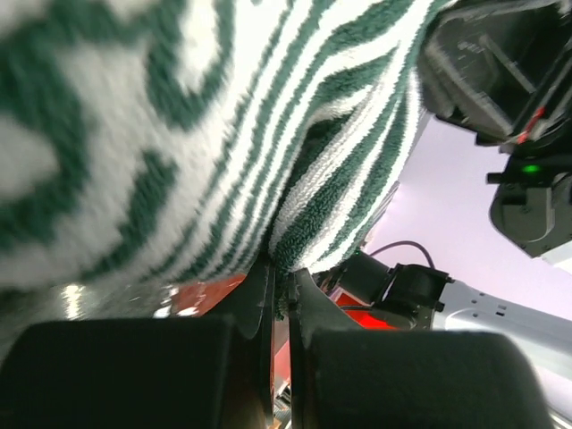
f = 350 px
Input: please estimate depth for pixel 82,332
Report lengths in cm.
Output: around 3.3 cm
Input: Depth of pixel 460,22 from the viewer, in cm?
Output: around 13.8 cm
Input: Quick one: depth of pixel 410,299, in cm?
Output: around 44.8 cm
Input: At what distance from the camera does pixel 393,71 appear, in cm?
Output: around 12.5 cm
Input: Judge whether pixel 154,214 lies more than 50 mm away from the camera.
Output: yes
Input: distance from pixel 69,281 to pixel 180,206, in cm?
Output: around 3.2 cm
